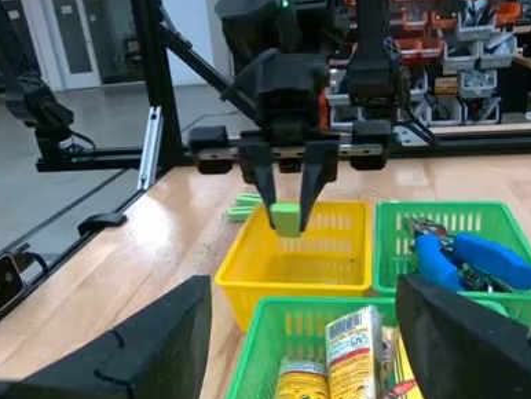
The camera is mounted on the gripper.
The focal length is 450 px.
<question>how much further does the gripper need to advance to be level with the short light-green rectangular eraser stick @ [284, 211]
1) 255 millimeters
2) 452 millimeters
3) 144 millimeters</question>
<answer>1</answer>
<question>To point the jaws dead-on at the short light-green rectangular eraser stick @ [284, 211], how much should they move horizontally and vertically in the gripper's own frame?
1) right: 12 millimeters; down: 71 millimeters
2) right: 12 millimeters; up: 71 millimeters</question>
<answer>1</answer>
